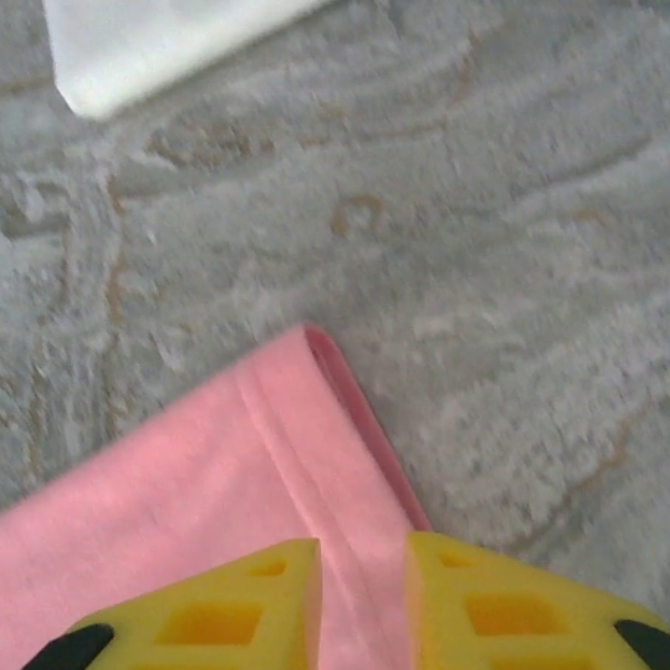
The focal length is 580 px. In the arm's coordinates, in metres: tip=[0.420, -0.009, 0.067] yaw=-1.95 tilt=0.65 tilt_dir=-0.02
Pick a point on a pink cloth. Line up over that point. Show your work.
Pink cloth: at (274, 454)
Spot straight below the gripper: (413, 521)
Gap right in the image ≈ -0.035 m
Gap up in the image ≈ 0.016 m
Image right, in the arm's axes = (cos(yaw), sin(yaw)) = (cos(-1.95), sin(-1.95)) = (-0.370, -0.929)
Image up, in the arm's axes = (-sin(yaw), cos(yaw)) = (0.929, -0.370)
Move = gap right · image right + gap up · image up = -0.035 · (-0.370, -0.929) + 0.016 · (0.929, -0.370) = (0.028, 0.027) m
Target = tip + move = (0.420, -0.009) + (0.028, 0.027) = (0.448, 0.018) m
Distance to move = √(0.028² + 0.027²) = 0.039 m
Lined up already (within 0.02 m)? 0.039 ≥ 0.02, so no
